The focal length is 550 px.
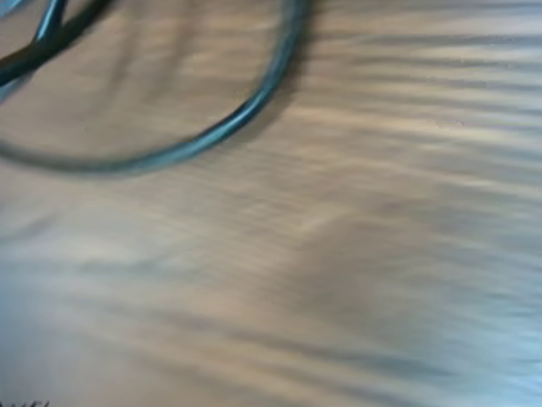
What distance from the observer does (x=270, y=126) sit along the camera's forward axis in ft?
0.467

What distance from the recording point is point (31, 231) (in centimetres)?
25.1

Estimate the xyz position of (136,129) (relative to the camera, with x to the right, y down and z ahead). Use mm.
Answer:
(-43, -23, 180)

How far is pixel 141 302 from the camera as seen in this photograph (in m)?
0.207

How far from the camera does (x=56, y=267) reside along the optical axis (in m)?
0.246

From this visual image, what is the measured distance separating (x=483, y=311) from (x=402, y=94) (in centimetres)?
5.0

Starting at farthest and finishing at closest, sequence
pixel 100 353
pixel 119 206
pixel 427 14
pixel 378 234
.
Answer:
pixel 100 353, pixel 119 206, pixel 378 234, pixel 427 14

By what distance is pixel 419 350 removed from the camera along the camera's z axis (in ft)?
0.428

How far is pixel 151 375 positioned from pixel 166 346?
0.022 m

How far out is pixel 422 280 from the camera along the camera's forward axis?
0.125m

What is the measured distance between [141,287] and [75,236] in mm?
42

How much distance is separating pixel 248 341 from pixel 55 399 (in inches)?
6.78

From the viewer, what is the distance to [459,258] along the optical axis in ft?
0.384

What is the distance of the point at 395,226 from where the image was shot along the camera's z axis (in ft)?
0.412

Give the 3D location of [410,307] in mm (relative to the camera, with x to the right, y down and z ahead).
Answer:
(34, 25, 129)

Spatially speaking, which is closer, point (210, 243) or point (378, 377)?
point (378, 377)

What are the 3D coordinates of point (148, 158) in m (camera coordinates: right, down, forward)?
(-0.039, -0.014, 0.180)

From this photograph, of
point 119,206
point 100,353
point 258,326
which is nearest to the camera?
point 258,326

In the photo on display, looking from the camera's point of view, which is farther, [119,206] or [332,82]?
[119,206]

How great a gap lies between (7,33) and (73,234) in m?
0.081

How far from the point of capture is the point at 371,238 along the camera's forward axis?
5.15 inches

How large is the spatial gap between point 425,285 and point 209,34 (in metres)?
0.085

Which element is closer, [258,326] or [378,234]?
[378,234]
